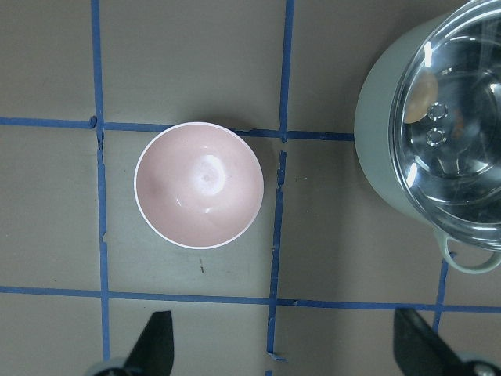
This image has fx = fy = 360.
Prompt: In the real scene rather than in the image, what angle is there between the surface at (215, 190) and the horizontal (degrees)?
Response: 4

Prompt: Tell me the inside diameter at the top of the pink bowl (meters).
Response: 0.139

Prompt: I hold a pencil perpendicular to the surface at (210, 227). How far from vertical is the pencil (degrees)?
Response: 65

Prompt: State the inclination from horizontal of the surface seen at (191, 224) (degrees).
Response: 65

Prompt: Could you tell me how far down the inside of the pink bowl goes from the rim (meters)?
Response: 0.060

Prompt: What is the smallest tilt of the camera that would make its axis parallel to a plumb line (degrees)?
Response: 11

